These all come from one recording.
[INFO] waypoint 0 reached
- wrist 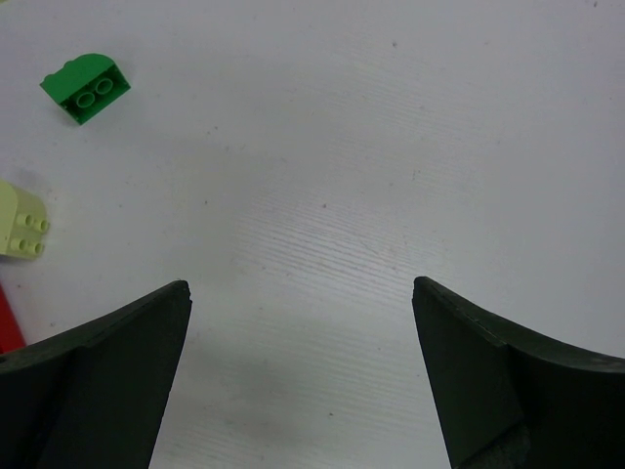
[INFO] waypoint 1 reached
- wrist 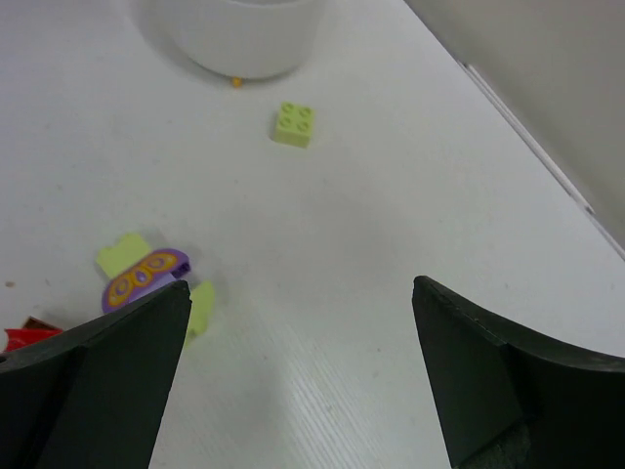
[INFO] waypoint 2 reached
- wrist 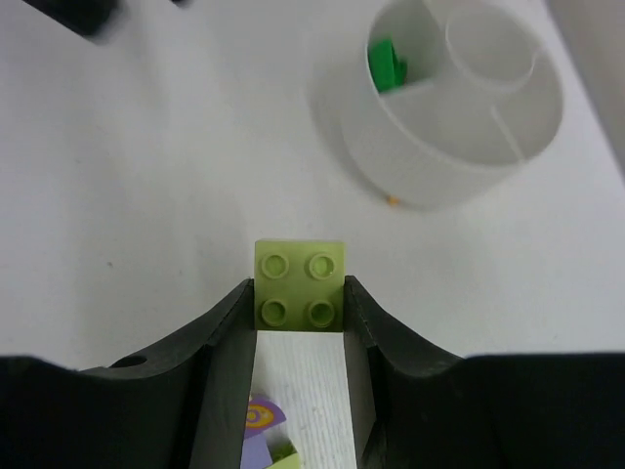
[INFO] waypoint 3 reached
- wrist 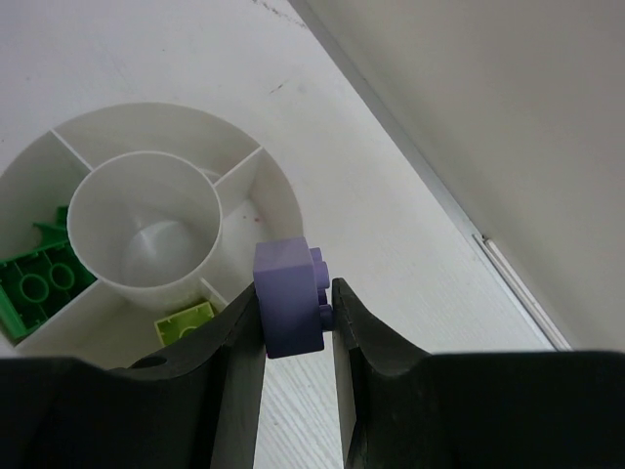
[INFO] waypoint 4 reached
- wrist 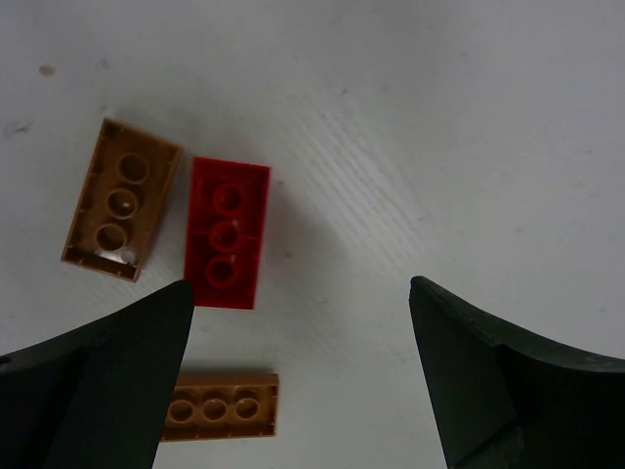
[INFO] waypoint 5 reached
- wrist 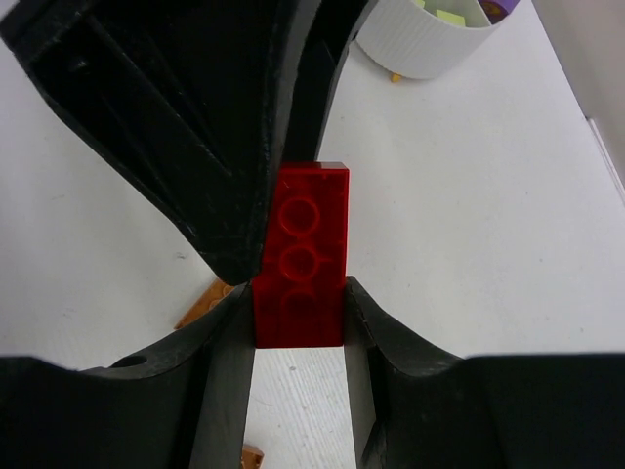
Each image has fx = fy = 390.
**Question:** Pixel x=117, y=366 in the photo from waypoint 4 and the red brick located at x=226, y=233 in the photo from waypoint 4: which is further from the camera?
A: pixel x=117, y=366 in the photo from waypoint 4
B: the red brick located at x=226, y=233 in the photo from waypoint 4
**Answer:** B

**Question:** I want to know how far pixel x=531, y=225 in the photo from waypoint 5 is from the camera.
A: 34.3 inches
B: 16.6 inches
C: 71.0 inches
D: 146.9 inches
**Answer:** B

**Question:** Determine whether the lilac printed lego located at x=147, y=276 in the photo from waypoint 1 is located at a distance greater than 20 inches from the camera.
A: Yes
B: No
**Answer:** B

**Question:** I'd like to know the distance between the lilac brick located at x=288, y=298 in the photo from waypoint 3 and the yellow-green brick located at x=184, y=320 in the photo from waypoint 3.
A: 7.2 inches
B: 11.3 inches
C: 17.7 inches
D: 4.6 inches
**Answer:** D

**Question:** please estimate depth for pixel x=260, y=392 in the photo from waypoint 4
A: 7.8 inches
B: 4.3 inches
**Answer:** A

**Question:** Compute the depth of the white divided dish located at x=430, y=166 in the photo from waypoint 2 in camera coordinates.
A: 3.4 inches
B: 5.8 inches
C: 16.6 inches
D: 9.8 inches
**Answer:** D

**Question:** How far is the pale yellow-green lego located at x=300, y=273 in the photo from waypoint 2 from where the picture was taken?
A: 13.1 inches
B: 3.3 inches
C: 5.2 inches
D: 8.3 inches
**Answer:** C

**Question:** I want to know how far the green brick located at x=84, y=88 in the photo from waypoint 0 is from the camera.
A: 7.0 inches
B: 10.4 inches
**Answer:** B

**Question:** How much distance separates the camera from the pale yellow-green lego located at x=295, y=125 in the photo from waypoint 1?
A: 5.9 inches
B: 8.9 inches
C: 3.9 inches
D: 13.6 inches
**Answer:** D

